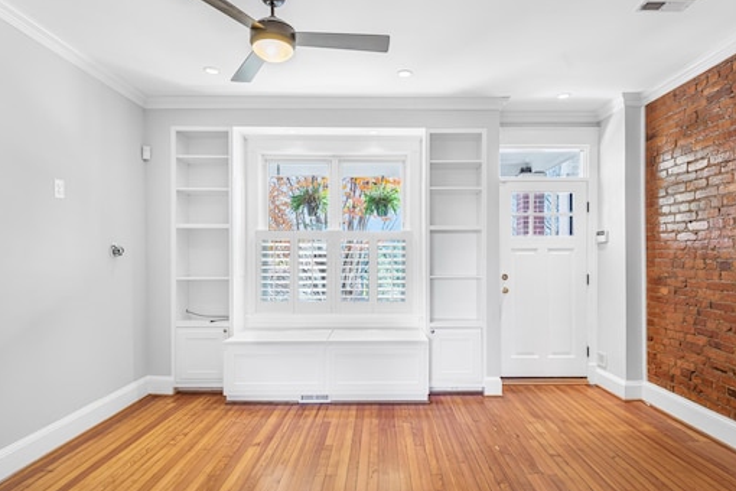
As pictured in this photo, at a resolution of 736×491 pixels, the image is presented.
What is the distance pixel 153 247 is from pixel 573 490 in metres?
3.74

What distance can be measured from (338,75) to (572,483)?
3.18 m

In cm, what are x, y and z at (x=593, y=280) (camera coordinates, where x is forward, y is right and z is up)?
(415, 222, -35)

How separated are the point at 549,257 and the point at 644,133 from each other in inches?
53.4

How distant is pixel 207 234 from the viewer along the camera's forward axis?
420 cm

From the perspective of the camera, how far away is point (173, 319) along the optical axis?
3.95 meters

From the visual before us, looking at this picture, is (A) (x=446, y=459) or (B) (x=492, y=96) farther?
(B) (x=492, y=96)

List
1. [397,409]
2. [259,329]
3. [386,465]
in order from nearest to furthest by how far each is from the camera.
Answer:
[386,465] < [397,409] < [259,329]

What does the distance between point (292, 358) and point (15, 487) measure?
1.87 meters

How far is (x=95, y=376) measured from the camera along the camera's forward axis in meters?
3.28

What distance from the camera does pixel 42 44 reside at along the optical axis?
2.87 metres

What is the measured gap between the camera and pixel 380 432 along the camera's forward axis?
304 cm

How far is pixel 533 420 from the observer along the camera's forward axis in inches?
127

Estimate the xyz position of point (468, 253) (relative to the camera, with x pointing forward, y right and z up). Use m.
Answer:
(4.14, 0.97, -0.08)

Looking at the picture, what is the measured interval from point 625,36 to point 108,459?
423cm

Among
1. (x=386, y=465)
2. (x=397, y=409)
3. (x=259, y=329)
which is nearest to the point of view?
(x=386, y=465)

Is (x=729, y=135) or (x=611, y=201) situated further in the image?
(x=611, y=201)

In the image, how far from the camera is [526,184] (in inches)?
170

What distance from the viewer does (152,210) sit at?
158 inches

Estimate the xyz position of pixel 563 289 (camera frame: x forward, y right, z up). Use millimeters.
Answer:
(4247, 1965, -447)

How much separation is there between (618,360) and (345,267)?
2.64m

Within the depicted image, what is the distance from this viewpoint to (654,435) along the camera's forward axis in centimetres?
292

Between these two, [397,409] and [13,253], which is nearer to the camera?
[13,253]
